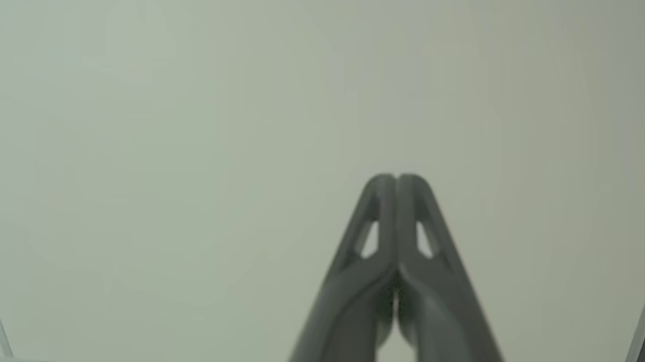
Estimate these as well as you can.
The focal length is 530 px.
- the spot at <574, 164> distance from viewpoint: 738 mm
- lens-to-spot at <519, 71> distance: 687 mm
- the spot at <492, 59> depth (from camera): 685 mm
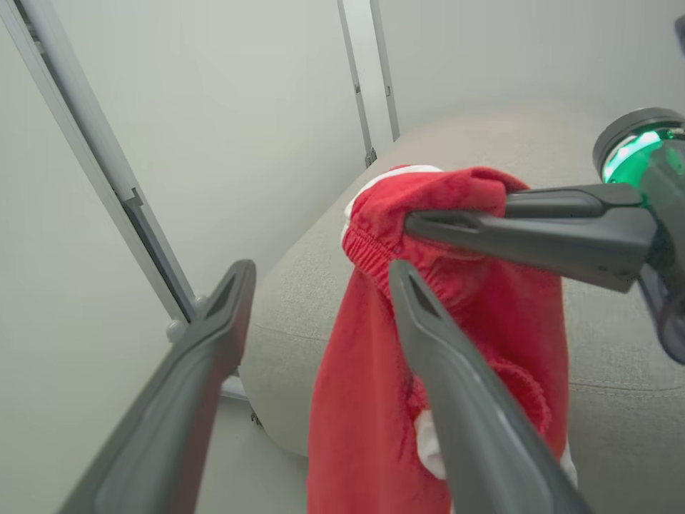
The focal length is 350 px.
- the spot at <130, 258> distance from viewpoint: 609 mm
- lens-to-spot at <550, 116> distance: 821 mm
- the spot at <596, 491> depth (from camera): 294 mm
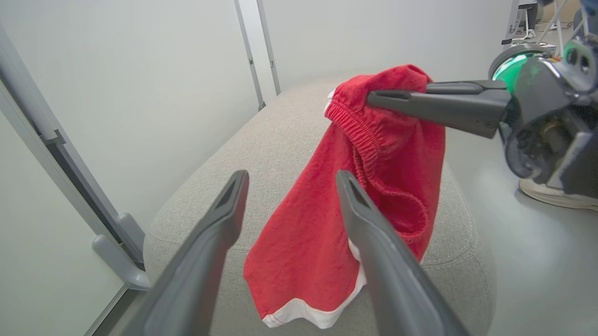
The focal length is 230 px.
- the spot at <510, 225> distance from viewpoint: 626 mm
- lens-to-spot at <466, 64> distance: 1112 mm
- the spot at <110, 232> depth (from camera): 583 mm
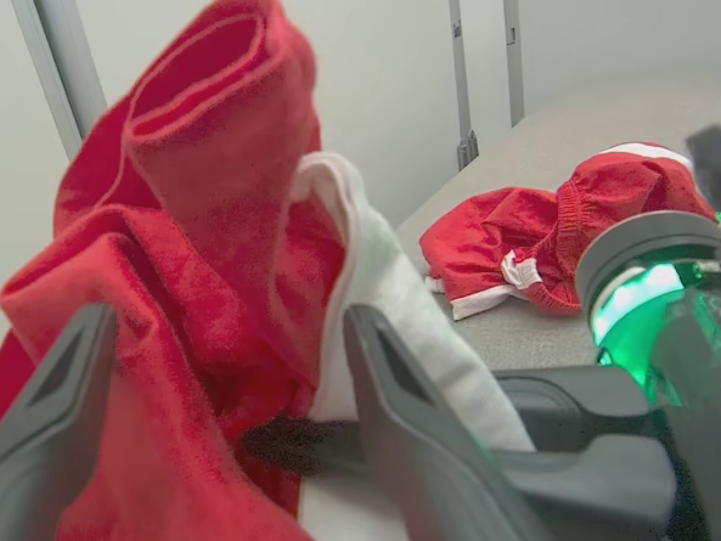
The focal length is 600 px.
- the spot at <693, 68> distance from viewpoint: 1198 mm
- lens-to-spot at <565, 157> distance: 877 mm
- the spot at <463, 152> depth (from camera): 1603 mm
